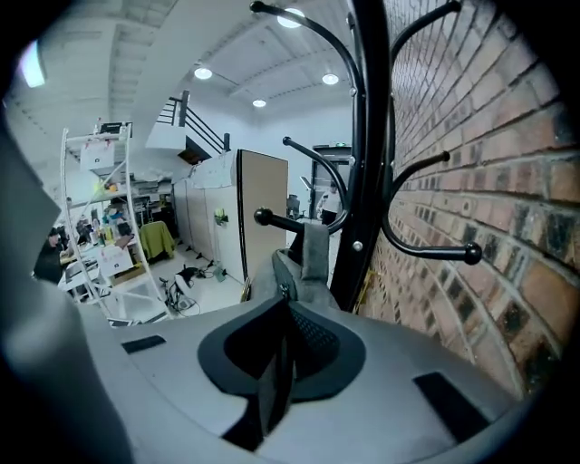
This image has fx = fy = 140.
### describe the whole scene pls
A black coat stand with ball-tipped curved hooks stands in front of the camera, with a brick wall on the right and a strip of grey material near the gripper's tip. On the left there's a white shelving rack, cluttered tables, a green cloth and cables on a light floor. Behind are pale partition panels, a staircase with a dark railing and a high white ceiling with round lights.

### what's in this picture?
A fisheye view from a gripper facing a black coat stand with curved hooks beside a brick wall, with a cluttered workspace behind it.

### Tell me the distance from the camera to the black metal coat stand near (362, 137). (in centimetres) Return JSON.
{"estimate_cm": 13}

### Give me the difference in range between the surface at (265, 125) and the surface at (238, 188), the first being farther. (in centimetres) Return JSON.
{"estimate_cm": 288}

